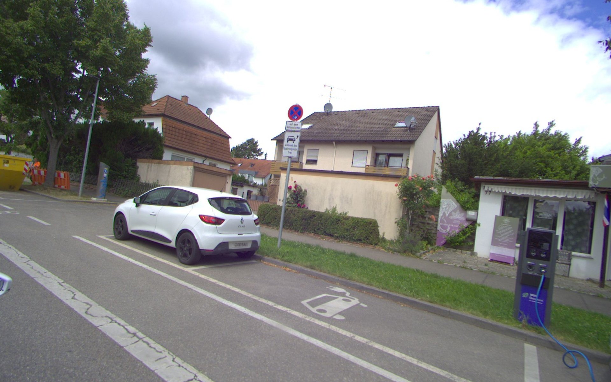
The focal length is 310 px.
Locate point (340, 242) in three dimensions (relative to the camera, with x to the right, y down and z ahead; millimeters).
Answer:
(1183, 1436, 10933)

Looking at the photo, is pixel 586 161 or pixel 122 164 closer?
pixel 586 161

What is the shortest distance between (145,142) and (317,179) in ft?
47.6

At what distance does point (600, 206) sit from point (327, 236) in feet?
27.0

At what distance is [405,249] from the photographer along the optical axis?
384 inches

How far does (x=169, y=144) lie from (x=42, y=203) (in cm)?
1589

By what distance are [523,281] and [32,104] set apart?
24.7 meters

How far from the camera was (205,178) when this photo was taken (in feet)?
62.4

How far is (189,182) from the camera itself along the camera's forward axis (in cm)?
1803

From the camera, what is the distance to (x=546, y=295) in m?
4.63

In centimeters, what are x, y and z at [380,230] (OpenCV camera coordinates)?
(280, 113, 1186)

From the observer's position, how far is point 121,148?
20.2 m

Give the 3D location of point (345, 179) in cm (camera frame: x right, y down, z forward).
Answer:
(156, -79, 1287)

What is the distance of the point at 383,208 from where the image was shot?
1189cm

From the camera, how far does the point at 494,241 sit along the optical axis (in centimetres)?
1035

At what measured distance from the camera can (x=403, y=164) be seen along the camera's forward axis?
23.0m

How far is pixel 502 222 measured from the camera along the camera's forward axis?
10252 millimetres

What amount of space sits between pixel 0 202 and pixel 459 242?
1647 cm

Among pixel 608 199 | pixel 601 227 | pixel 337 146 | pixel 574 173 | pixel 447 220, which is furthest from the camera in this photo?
pixel 337 146

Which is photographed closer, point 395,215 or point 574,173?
point 395,215

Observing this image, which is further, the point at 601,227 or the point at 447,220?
the point at 447,220

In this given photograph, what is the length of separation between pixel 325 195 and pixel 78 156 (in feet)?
69.3

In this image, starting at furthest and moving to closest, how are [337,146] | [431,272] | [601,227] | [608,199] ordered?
[337,146]
[601,227]
[608,199]
[431,272]
